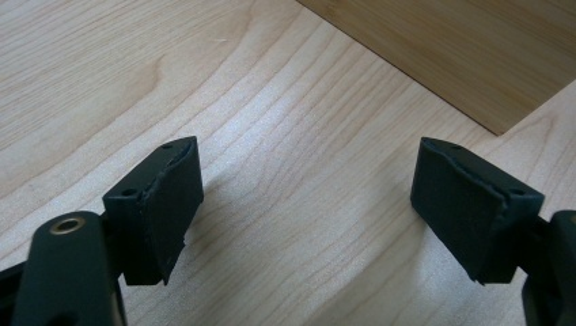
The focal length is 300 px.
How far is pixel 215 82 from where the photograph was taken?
0.403ft

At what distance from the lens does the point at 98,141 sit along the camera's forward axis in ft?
0.363

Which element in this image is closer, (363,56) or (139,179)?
(139,179)

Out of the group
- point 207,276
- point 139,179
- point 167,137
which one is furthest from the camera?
point 167,137

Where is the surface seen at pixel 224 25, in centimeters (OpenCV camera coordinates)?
(-3.0, -6.5, 13.7)

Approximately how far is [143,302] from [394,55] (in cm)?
12.9

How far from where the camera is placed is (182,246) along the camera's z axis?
0.077m

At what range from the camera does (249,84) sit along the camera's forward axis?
0.402 ft

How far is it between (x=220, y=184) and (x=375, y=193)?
5.4cm

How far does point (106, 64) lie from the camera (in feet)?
0.415

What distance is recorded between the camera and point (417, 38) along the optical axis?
111mm

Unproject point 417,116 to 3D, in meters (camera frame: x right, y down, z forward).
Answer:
(0.052, -0.019, 0.117)

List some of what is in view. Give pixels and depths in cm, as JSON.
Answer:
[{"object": "box wall", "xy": [476, 46], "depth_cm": 9.7}]

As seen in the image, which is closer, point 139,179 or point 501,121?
point 139,179

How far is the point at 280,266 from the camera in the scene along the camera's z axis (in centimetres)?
9.3

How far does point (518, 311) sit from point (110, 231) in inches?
4.50

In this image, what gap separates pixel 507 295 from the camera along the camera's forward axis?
90mm

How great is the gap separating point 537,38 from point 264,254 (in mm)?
103
